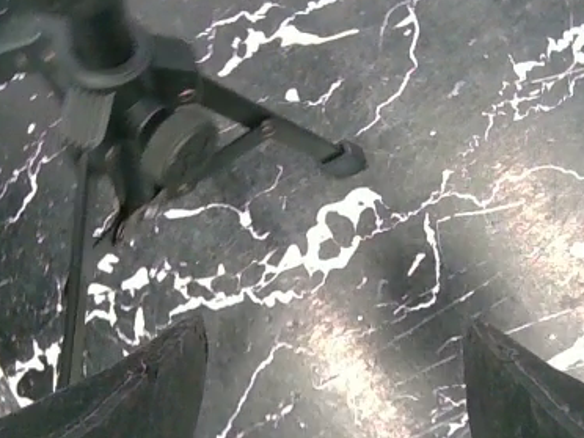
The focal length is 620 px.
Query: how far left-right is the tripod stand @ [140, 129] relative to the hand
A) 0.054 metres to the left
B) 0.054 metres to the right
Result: A) 0.054 metres to the left
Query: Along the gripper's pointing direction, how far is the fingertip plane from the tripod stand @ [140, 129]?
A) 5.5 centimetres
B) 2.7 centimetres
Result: A) 5.5 centimetres
